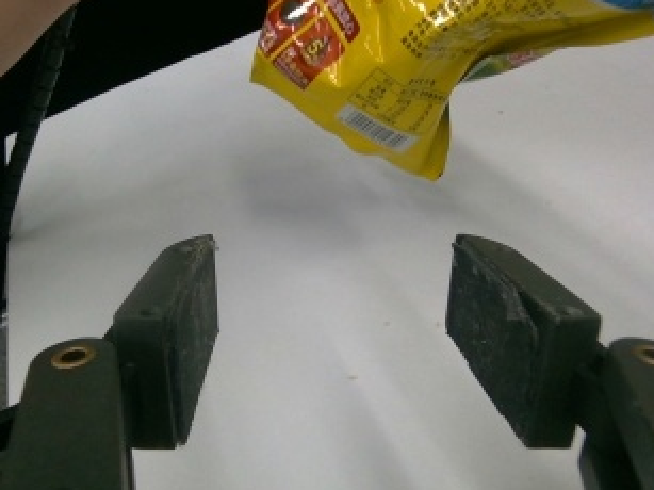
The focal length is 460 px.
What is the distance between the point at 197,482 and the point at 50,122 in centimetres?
35.9

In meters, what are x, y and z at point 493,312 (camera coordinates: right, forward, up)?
(0.030, 0.087, -0.012)

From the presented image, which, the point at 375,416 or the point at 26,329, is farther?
the point at 26,329

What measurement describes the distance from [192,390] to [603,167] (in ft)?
0.773

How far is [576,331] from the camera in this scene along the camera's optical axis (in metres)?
0.072

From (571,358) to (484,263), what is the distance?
0.078 ft

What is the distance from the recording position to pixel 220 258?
244 millimetres

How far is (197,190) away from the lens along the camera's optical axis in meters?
0.288

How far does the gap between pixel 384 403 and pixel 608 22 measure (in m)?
0.147

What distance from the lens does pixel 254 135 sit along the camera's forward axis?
12.49 inches

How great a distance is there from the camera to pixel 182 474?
0.171 metres

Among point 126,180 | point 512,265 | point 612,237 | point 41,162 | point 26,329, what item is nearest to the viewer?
point 512,265

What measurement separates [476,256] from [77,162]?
0.334 meters

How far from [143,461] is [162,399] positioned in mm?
132

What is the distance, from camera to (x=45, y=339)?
230mm

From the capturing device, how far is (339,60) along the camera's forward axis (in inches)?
6.66

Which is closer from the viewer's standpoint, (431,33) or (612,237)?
(431,33)

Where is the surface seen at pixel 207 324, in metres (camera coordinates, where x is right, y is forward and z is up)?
(-0.024, 0.091, -0.016)

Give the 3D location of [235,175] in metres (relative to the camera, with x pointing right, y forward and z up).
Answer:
(-0.058, 0.291, 0.044)

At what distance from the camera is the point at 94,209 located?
29.6 cm

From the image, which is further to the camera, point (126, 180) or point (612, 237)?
point (126, 180)

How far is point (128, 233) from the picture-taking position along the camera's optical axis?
274mm

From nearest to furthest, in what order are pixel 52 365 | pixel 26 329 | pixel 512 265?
pixel 52 365
pixel 512 265
pixel 26 329
